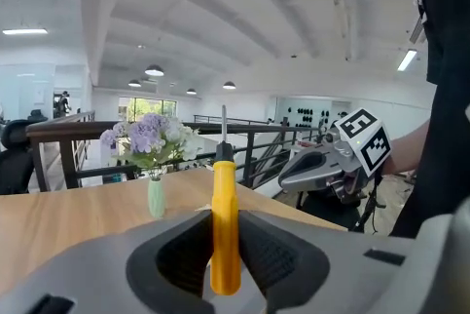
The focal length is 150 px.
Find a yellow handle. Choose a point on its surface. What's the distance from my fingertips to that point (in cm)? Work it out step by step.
Where the fingertips would meet: pixel (235, 207), depth ≈ 11.0 cm
Yellow handle: pixel (226, 220), depth ≈ 10.7 cm
Forward = object depth − fingertip depth = 10.7 − 11.0 = -0.3 cm
Right of the fingertips ≈ -0.7 cm
Down from the fingertips ≈ 1.0 cm
Straight-line distance = √(forward² + right² + down²) = √((-0.3)² + (-0.7)² + 1.0²) = 1.3 cm
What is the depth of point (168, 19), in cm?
299.9
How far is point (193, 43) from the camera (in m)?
4.134
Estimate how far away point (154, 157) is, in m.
0.357
